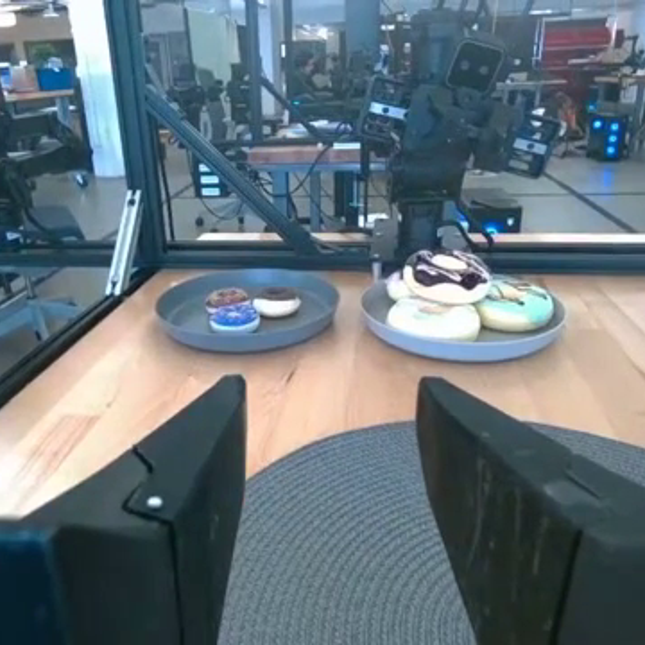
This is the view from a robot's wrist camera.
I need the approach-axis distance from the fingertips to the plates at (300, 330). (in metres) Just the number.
0.407

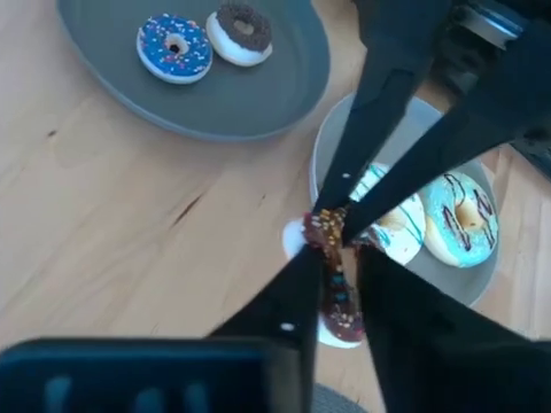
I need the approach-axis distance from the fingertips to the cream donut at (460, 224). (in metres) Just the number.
0.180

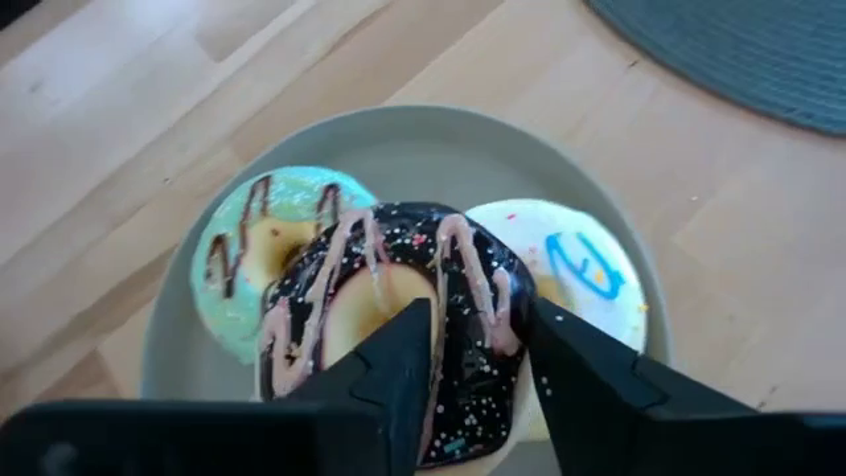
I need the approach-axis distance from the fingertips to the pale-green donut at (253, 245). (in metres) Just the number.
0.055

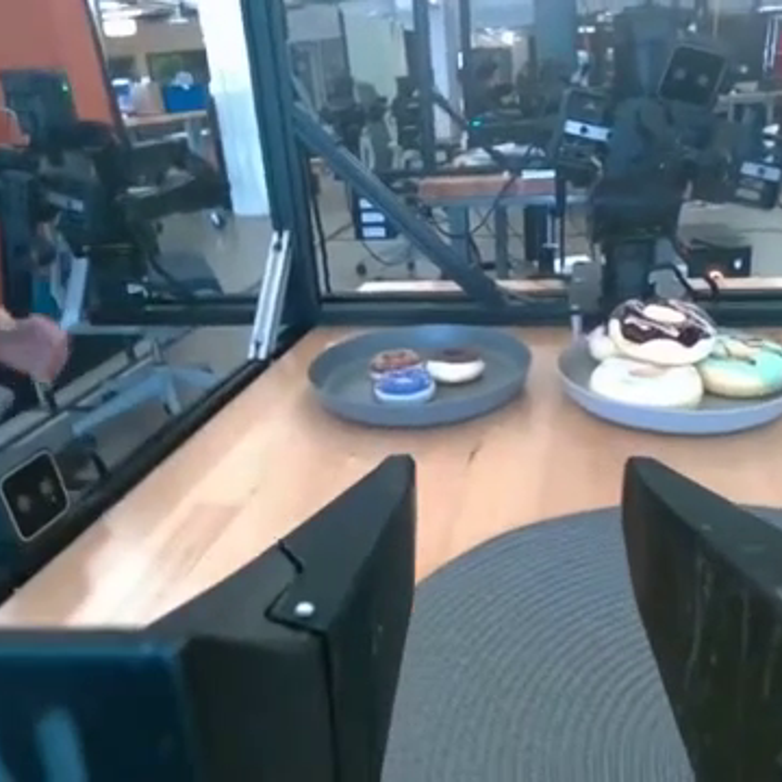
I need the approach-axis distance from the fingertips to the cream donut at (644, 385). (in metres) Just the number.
0.381

